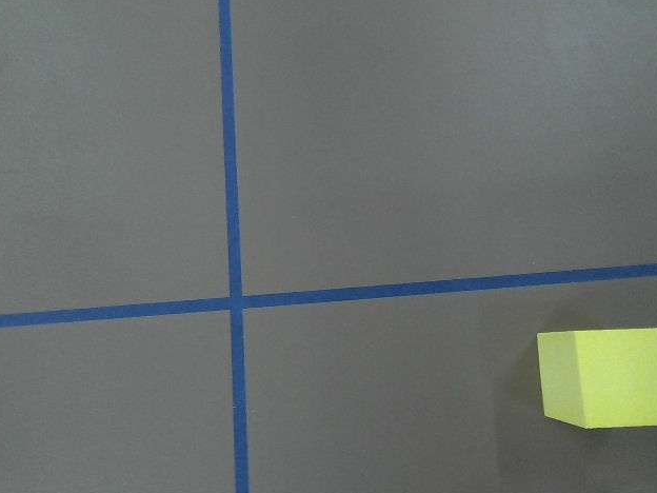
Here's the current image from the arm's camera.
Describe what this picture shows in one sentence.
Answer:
A yellow-green block sits at the right edge of a plain grey surface marked with two crossing blue lines.
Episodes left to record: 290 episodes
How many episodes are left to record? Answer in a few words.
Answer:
290 episodes
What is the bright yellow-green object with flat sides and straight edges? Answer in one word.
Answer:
block
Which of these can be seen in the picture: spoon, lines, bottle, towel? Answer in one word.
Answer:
lines
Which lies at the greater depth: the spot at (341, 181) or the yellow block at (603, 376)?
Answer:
The spot at (341, 181)
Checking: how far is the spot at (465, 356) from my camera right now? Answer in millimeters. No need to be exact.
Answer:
Approximately 382 mm
